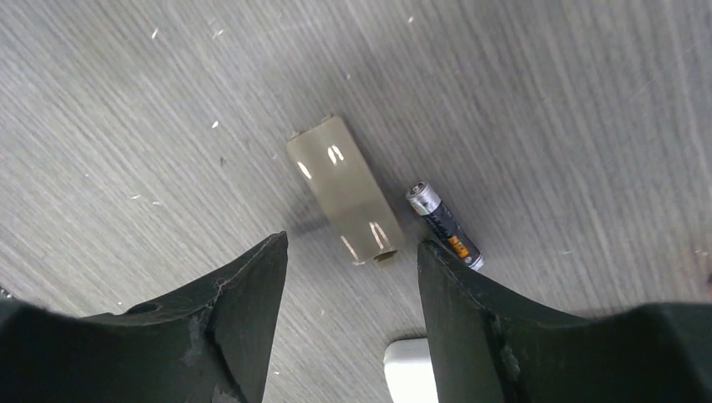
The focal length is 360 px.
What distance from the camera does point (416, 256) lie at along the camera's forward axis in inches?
6.08

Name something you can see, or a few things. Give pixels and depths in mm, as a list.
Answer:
- dark battery (444, 224): 138 mm
- battery cover (345, 189): 140 mm

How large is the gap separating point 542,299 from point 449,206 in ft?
0.207

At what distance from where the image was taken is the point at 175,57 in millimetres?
125

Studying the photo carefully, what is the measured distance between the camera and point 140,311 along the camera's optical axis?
2.77 inches

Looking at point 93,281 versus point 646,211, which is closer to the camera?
point 646,211

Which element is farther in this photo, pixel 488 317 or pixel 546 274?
pixel 546 274

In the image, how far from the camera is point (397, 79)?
0.395ft

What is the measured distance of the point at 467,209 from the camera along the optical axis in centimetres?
14.1

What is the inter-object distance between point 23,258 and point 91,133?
0.312 feet

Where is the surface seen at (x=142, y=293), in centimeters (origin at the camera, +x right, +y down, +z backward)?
(-11.2, 4.7, -18.6)

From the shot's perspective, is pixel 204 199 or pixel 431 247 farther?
pixel 204 199

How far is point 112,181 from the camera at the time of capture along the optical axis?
154 mm

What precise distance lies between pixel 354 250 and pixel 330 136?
0.169 feet

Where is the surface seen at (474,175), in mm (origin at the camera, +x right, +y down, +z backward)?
(43, -10, -134)

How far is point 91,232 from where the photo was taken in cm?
17.0

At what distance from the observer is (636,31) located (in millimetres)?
106

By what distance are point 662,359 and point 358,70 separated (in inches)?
4.26
